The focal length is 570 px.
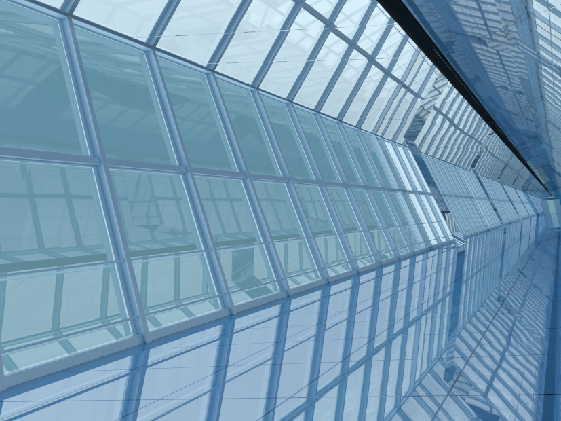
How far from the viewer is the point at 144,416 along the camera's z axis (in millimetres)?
4184

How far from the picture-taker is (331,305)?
29.1ft

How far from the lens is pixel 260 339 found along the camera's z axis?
21.7 ft

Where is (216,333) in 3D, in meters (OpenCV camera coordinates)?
(-0.74, 1.37, 7.48)

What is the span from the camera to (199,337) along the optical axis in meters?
7.39

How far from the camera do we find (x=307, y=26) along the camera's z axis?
309 inches

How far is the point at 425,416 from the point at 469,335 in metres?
2.14

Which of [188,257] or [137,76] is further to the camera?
[137,76]

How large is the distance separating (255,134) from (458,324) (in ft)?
108

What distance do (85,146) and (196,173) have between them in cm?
4150

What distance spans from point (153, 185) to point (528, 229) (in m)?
25.9

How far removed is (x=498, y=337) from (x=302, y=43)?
5.44 m

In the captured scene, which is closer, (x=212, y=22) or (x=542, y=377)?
(x=542, y=377)

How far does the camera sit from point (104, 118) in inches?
1884

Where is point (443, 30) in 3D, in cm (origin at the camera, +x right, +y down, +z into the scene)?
(240, -256, 802)

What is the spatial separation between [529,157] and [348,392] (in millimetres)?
29513

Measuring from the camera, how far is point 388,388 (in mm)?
4059

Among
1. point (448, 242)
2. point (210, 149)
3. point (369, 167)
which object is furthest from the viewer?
point (210, 149)

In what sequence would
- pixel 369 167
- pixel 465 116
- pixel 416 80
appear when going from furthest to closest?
1. pixel 369 167
2. pixel 465 116
3. pixel 416 80

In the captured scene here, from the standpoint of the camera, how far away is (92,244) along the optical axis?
47300 millimetres

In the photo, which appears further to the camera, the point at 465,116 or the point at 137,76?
the point at 137,76

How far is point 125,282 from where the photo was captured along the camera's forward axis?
7.65 m

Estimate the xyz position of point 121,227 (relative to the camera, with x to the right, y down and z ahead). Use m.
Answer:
(-2.01, 0.18, 7.73)
